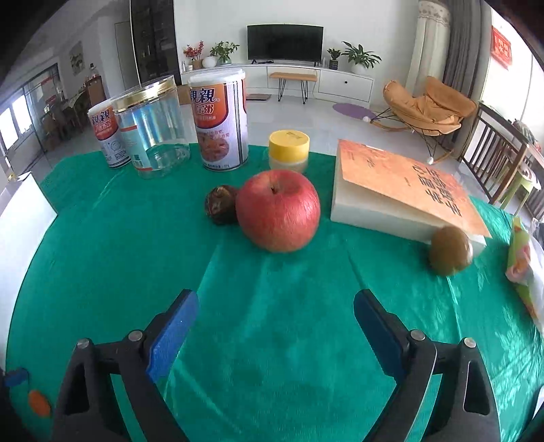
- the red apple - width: 6 cm
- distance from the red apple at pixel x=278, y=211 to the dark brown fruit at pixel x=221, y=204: 7 cm
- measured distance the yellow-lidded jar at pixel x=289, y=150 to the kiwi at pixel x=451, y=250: 19 cm
